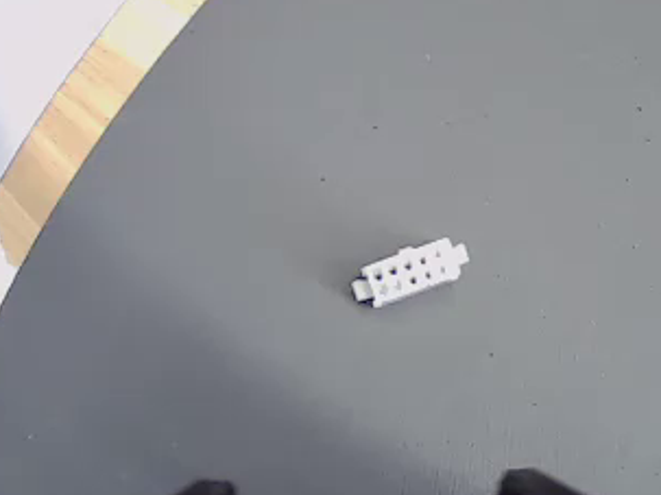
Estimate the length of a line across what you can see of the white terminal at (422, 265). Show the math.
True span ≈ 3.1 cm
Edges: (355, 291), (465, 250)
Span in pixels = √((465 - 355)² + (291 - 250)²) = 117 px
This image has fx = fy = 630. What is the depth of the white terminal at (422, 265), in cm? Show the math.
Depth = focal length · true span / span in pixels = 630 · 3.1 / 117 = 16.7 cm
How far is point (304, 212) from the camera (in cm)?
18.2
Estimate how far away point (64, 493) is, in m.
0.157
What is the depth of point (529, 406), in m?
0.165
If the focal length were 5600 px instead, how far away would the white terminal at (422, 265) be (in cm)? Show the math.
Depth = focal length · true span / span in pixels = 5600 · 3.1 / 117 = 148.4 cm
